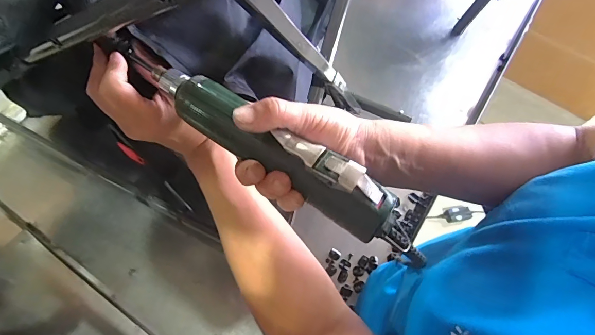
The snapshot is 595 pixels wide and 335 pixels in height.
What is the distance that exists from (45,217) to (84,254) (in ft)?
0.340

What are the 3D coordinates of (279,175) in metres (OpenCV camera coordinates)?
(-0.012, 0.006, 0.244)

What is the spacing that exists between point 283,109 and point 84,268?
52.6 centimetres

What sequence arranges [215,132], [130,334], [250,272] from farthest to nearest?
1. [130,334]
2. [250,272]
3. [215,132]

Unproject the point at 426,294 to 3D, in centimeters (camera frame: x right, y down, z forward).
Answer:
(9.4, 9.2, 25.6)

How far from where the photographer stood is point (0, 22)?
273 mm

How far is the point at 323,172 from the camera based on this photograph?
23.4 centimetres

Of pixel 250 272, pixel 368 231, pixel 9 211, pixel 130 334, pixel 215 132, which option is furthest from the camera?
pixel 9 211

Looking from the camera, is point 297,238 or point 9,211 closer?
point 297,238

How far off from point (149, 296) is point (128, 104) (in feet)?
1.292

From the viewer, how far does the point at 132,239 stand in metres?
0.621

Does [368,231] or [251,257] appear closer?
[368,231]

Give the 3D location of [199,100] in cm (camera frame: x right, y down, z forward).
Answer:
(-7.7, -5.3, 27.7)

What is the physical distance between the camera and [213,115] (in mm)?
273

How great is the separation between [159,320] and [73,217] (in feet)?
0.846

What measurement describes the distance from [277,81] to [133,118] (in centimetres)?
15.4

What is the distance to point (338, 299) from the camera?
0.320 m

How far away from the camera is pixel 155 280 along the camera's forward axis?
58.5 cm

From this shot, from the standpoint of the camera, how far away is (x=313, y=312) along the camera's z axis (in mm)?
301

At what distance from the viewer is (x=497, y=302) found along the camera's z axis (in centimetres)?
20.9

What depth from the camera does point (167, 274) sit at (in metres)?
0.593

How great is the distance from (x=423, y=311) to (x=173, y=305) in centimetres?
44.5

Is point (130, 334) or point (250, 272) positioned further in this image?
point (130, 334)
